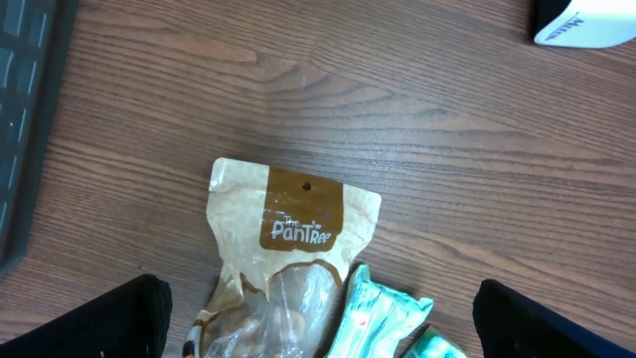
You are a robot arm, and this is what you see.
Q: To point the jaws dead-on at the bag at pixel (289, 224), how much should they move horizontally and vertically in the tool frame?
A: 2.2 centimeters left, 6.9 centimeters down
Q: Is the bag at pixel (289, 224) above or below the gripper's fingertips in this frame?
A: above
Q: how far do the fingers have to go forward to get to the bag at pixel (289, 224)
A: 13.9 centimeters
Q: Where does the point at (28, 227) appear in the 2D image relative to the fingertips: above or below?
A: above
